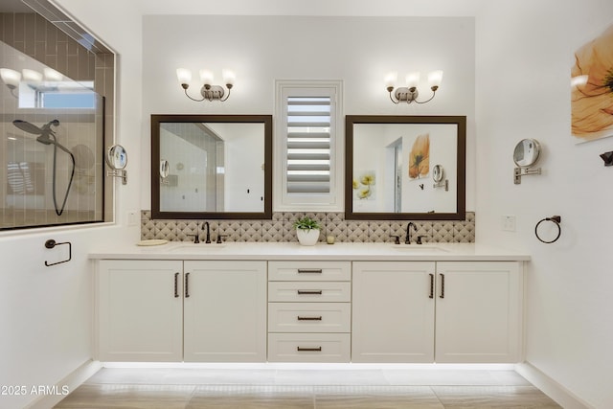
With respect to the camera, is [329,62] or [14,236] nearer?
[14,236]

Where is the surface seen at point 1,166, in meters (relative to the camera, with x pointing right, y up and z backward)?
(-1.86, 0.23, -1.69)

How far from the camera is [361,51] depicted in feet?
7.96

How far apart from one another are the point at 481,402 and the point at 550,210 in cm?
126

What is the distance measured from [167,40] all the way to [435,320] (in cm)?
307

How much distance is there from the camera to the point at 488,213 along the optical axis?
228cm

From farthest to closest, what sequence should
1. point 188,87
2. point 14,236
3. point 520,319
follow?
1. point 188,87
2. point 520,319
3. point 14,236

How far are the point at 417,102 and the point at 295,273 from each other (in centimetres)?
180

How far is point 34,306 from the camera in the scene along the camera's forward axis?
1479 mm

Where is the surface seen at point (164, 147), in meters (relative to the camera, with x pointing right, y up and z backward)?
(-1.24, 0.49, -2.42)

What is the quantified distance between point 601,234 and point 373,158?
1463 millimetres

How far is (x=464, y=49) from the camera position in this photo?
2.43 metres

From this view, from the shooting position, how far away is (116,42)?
2104 mm

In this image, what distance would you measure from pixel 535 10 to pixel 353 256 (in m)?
1.98

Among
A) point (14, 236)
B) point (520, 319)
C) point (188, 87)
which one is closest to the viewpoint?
point (14, 236)

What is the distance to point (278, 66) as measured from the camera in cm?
242

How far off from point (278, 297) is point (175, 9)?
250cm

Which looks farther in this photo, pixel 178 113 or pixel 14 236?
pixel 178 113

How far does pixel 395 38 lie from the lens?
243 centimetres

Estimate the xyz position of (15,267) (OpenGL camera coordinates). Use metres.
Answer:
(-1.43, -0.31, -1.37)

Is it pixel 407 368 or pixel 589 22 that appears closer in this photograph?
pixel 589 22

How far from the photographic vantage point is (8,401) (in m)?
1.36

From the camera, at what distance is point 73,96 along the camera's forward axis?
6.81 feet
